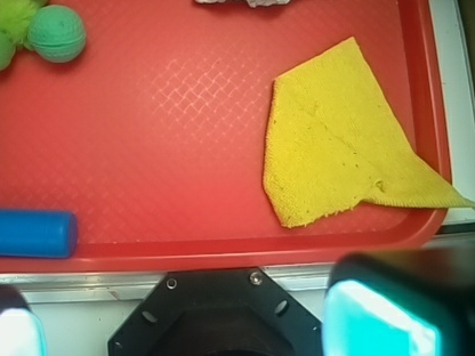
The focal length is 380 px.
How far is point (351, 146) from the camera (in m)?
0.283
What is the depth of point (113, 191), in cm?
28.0
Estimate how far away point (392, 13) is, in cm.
29.5
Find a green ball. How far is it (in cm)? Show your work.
Pixel: (57, 32)
Edge pixels: (31, 25), (85, 43)
Apparent size = √((85 − 31)² + (43 − 25)²) = 57 px
Actual size ≈ 3.9 cm
Distance = focal length × actual size ÷ apparent size = 380 × 3.9 ÷ 57 = 26.0 cm
